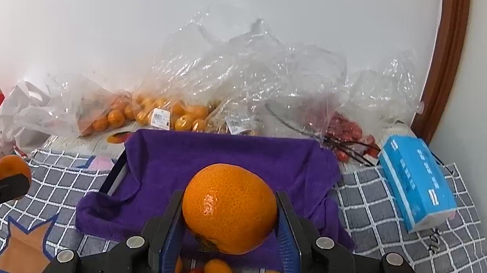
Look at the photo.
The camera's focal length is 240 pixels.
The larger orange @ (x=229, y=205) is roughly four centimetres across.
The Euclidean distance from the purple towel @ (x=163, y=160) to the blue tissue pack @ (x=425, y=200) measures forty-two centimetres.
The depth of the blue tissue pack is twenty-four centimetres.
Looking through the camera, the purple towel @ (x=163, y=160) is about forty-one centimetres away.
